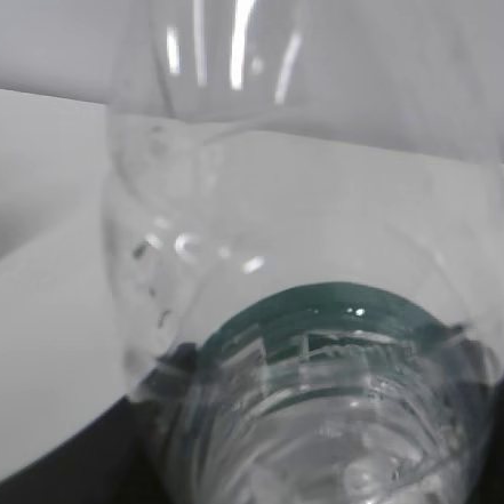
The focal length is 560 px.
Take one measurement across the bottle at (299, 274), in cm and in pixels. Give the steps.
Physical size ≈ 19.5 cm
Endpoints: (109, 274), (496, 274)
Apparent size = 496 − 109 = 387 px
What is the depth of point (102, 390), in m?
0.222
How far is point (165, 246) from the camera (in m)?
0.312
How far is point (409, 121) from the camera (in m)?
0.372
